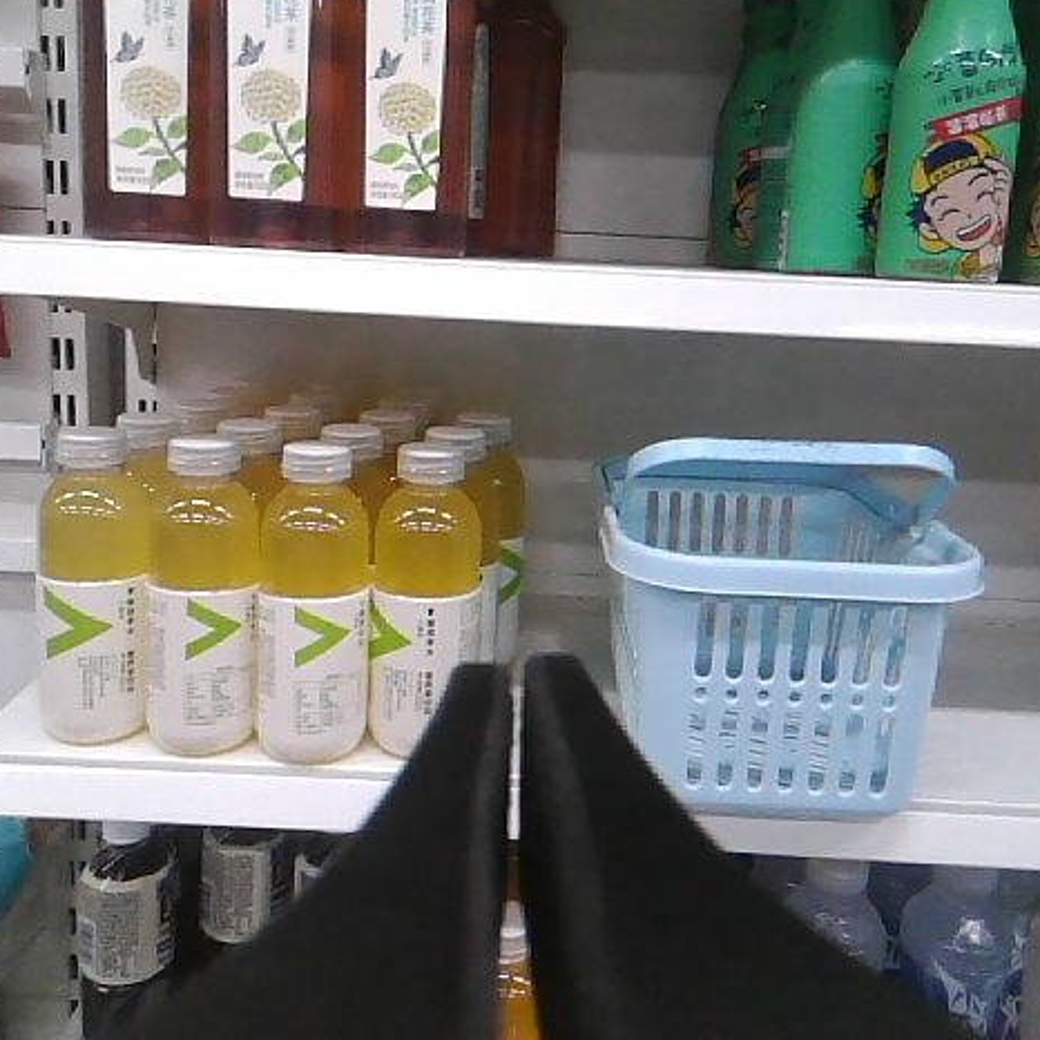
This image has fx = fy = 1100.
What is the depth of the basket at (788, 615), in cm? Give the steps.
Physical span: about 20.4 cm
Edge pixels: (783, 815), (794, 442)
Span in the image = sqrt((794 - 783)^2 + (815 - 442)^2) = 373 px
Depth = focal length * physical span / span in the image = 1100 * 20.4 / 373 = 60.2 cm
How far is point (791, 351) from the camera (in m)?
0.927
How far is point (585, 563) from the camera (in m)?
0.962
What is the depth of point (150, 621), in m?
0.633
